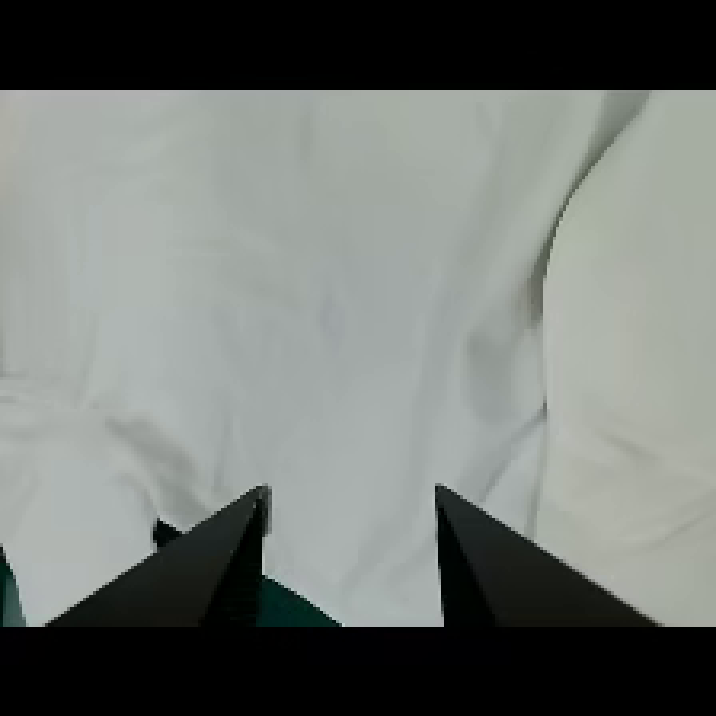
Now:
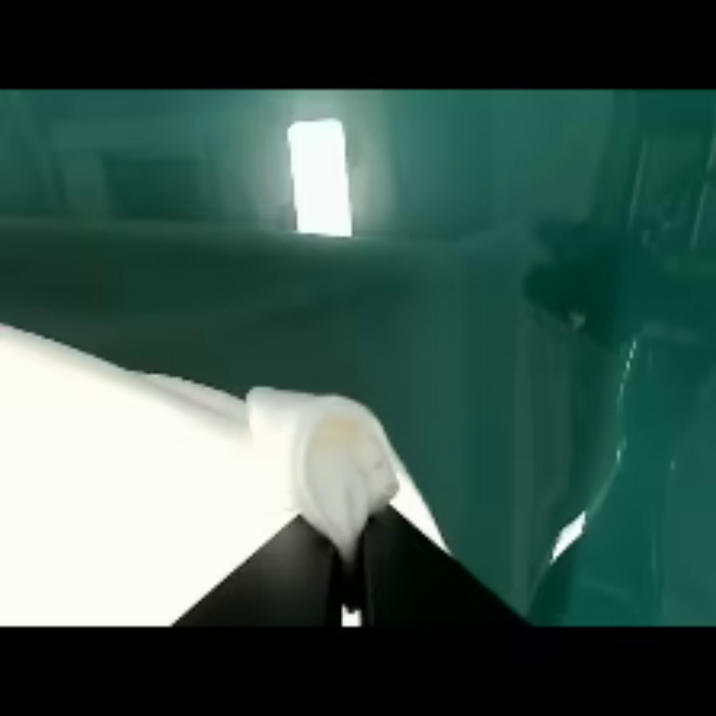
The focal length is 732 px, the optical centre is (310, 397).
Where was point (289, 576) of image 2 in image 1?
on the gripper
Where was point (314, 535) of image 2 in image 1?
on the gripper
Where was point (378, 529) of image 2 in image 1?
on the gripper
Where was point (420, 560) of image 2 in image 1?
on the gripper
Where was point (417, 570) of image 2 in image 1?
on the gripper
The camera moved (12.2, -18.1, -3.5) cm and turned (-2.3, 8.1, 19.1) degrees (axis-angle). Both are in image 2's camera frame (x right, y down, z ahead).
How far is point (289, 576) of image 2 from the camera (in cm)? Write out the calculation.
In image 1: it moves with the camera, so can't triangulate
Depth ≈ 11.8 cm
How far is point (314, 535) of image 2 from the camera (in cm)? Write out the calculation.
In image 1: it moves with the camera, so can't triangulate
Depth ≈ 13.4 cm
